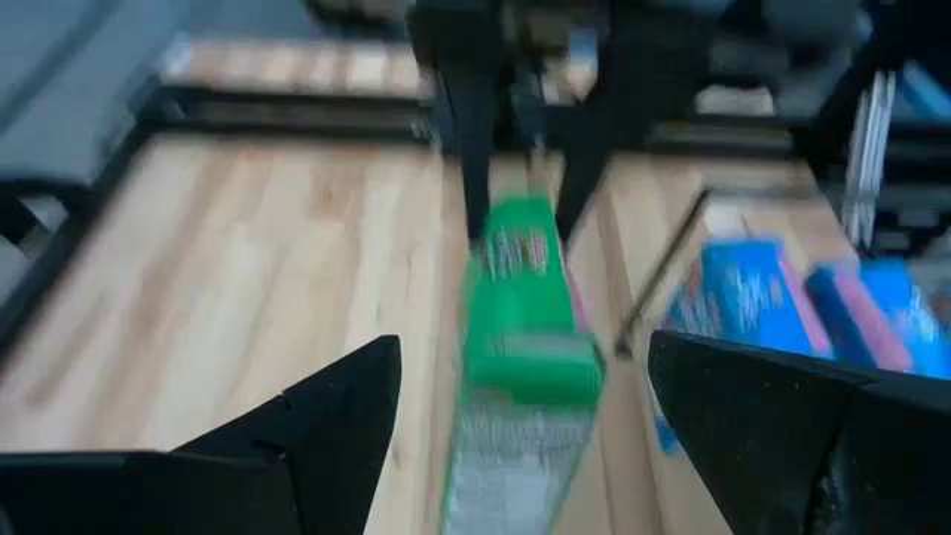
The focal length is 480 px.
Moving straight along its axis, the tool tip reaches the level of the blue cereal box at pixel (867, 294) after 5 inches.
Seen from the wrist camera, the blue cereal box at pixel (867, 294) is offset from the fingertips by 7 inches right.
